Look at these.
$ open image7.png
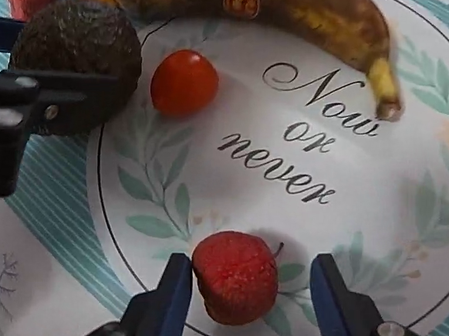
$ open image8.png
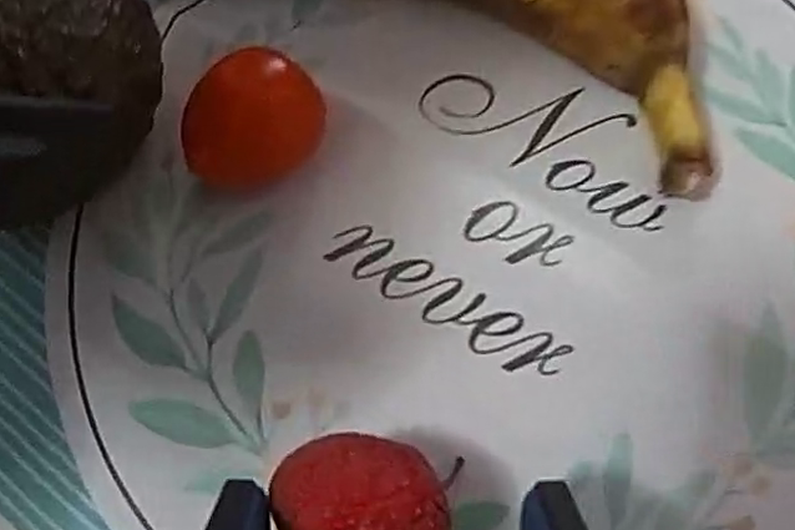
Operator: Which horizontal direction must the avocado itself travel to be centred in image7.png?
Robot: right
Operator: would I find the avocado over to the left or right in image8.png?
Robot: left
